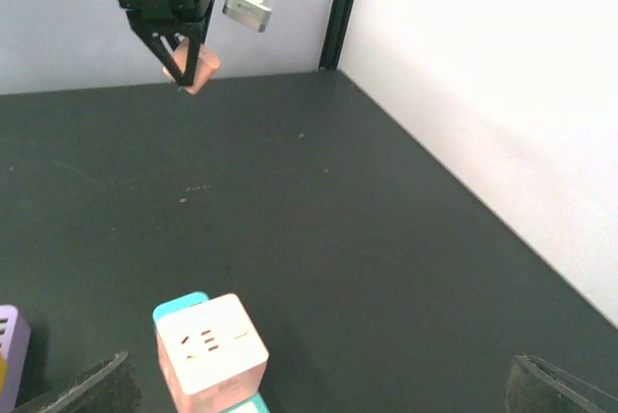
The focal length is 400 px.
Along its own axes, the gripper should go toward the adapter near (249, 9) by 2.6 inches left and 4.1 inches up.
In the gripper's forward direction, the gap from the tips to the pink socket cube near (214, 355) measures 5.0 inches.
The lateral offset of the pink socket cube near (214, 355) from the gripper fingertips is 2.7 inches left.
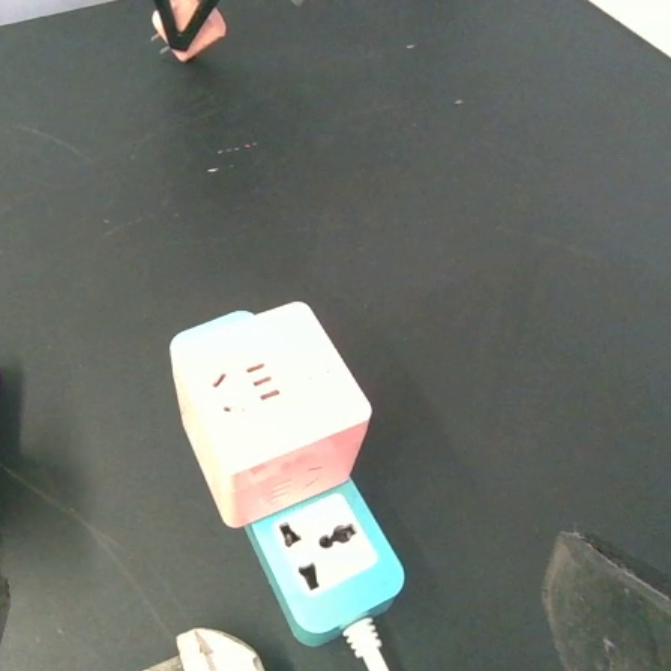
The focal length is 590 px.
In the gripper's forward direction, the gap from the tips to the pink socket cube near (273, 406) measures 4.4 inches.
